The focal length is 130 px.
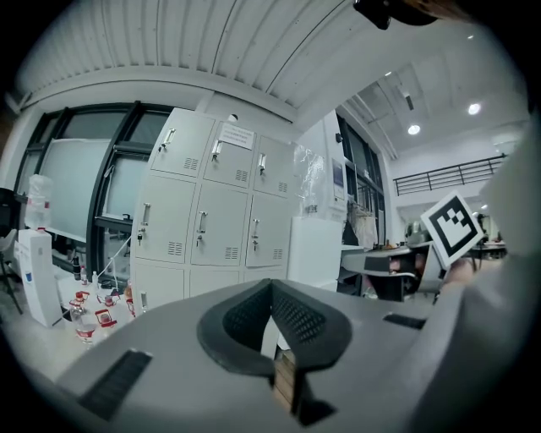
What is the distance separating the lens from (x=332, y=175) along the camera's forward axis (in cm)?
177.0

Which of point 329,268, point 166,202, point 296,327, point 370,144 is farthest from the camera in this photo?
point 370,144

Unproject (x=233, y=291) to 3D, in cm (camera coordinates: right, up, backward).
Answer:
(-2.5, -5.3, -8.2)

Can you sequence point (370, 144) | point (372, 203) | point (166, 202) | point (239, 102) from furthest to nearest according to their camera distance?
point (370, 144), point (372, 203), point (239, 102), point (166, 202)

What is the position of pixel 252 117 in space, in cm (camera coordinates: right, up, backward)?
(-20.9, 122.7, -135.0)

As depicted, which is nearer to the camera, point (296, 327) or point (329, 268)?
point (296, 327)

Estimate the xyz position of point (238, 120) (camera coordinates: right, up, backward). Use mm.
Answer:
(-356, 1129, -1272)

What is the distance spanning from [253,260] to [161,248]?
49.9 centimetres

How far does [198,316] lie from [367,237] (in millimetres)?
2557

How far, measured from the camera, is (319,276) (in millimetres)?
837

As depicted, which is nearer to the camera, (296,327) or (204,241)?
(296,327)

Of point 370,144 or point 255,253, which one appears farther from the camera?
point 370,144

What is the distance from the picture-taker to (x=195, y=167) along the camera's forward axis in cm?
63.7

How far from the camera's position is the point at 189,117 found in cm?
63.6

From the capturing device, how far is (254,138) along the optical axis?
2.660 feet

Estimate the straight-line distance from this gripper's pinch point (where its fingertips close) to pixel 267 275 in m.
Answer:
0.69

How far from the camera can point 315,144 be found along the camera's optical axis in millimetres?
1729

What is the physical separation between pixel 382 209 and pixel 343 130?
2.61 metres

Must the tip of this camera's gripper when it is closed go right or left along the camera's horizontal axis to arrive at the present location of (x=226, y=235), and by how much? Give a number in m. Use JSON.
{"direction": "left", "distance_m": 0.235}

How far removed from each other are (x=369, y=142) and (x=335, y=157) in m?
3.23

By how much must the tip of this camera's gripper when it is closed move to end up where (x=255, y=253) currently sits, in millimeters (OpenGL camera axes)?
(-86, -160, -611)

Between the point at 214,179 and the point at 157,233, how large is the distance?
41.8 centimetres

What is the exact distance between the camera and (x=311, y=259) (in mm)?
806

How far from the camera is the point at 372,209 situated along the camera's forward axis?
2841 millimetres

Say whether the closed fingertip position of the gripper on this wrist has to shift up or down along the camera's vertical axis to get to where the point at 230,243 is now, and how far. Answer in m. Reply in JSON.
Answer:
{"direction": "down", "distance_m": 0.096}

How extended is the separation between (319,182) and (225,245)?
1.42m

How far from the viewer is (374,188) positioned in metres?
2.99
